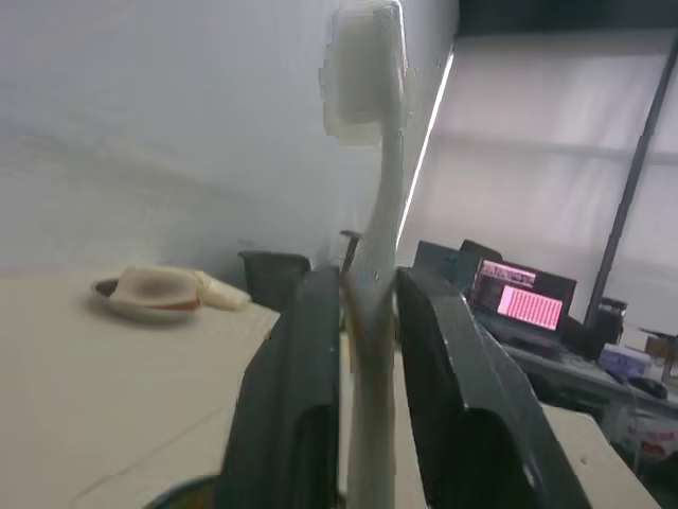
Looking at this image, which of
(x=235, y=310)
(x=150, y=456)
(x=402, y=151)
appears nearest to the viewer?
(x=402, y=151)

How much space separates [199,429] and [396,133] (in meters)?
0.323

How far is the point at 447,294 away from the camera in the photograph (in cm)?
8.2

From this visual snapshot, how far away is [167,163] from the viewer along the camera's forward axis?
0.876 metres

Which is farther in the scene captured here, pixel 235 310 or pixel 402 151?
pixel 235 310

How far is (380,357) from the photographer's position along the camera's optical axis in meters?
0.097

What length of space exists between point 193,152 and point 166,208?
0.141 metres

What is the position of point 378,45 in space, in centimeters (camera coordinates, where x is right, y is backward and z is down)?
(1.1, -11.3, -5.8)

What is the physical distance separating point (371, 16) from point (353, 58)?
1.3 cm

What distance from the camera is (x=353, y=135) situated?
11.9 centimetres

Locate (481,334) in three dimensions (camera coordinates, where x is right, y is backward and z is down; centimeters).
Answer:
(2.4, -7.1, 1.3)

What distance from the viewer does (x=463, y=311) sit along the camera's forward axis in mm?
76

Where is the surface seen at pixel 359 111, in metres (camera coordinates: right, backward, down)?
(0.006, -0.115, -0.040)

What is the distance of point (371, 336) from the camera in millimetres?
96

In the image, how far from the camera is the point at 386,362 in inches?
3.83

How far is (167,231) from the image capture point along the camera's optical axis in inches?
35.99

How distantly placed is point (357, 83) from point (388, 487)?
0.342 ft

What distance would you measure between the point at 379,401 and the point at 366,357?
0.036ft

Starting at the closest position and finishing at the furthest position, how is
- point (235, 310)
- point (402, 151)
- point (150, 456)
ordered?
1. point (402, 151)
2. point (150, 456)
3. point (235, 310)

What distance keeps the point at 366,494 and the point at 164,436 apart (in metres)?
0.280

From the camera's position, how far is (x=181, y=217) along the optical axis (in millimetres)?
940

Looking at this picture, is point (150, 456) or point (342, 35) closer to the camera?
point (342, 35)
